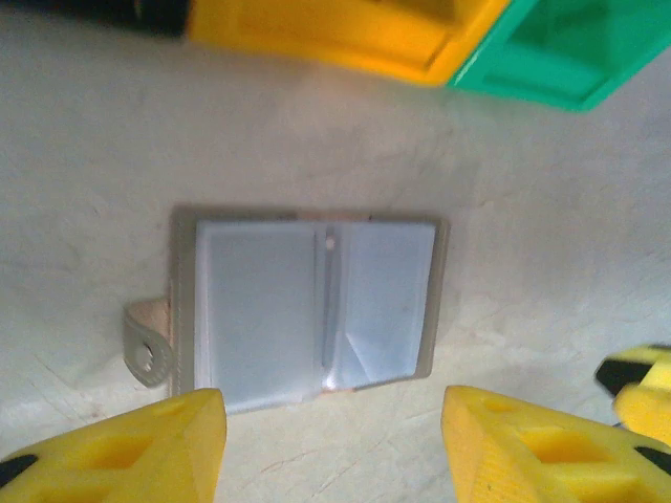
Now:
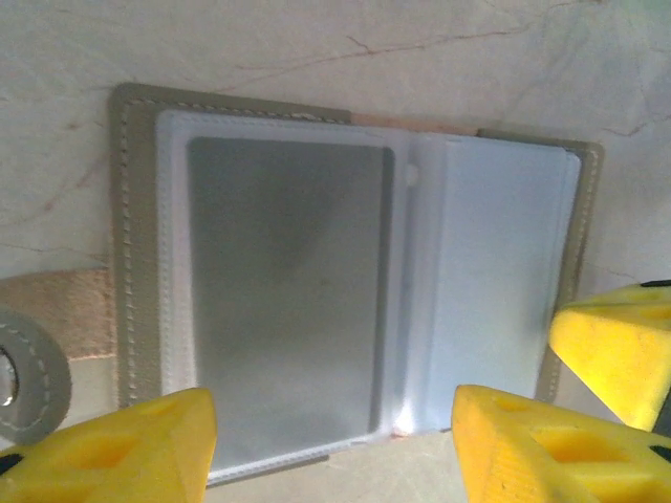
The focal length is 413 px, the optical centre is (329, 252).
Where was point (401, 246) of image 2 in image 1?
[327, 282]
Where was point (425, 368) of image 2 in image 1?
[342, 351]
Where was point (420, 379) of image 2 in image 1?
[339, 358]
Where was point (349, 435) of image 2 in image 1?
[298, 390]
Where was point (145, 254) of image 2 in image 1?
[189, 289]
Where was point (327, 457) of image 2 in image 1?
[285, 403]
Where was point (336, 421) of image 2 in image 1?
[289, 382]
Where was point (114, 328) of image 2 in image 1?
[172, 331]
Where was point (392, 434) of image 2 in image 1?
[323, 390]
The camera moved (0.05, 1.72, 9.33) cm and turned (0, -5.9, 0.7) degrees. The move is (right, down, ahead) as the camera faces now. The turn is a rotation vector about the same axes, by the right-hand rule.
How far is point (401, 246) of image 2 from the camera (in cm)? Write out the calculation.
In image 1: (327, 282)
Lens distortion: small
Corrected for the turn = (327, 282) rotated by (0, 5.9, -0.7) degrees = (370, 282)
Parallax in y = 282 - 246 = 36 px
Pixels from centre = 282 - 252 = 30 px
Depth = (focal length × move down - pixels from centre × move ahead) / parallax = (413 × 1.72 - 30 × 9.33) / 36 = (710.36 - 279.9) / 36 = 430.46 / 36 = 12.0 cm
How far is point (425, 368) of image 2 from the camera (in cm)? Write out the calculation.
In image 1: (342, 351)
Lens distortion: small
Corrected for the turn = (342, 351) rotated by (0, 5.9, -0.7) degrees = (386, 351)
Parallax in x = 386 - 425 = -39 px
Pixels from centre = 386 - 329 = 57 px
Depth = (focal length × move right - pixels from centre × move ahead) / parallax = (413 × 0.05 - 57 × 9.33) / (-39) = (20.65 - 531.81) / (-39) = -511.16 / (-39) = 13.1 cm
